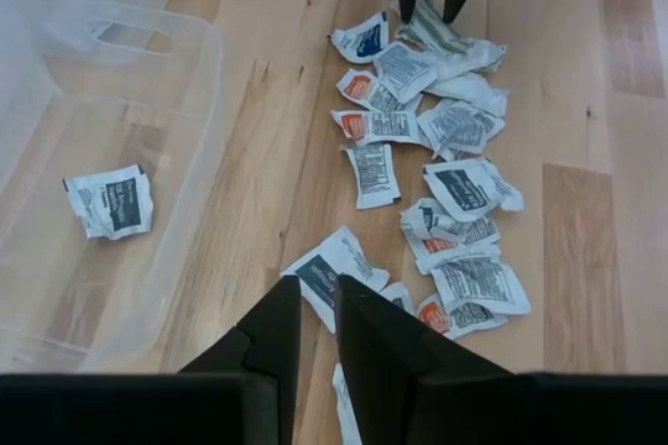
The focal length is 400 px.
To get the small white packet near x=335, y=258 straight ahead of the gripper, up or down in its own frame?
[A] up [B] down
B

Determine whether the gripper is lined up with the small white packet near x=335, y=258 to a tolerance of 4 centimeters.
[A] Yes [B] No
B

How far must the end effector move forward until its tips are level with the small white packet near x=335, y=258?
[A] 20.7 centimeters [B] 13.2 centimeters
B

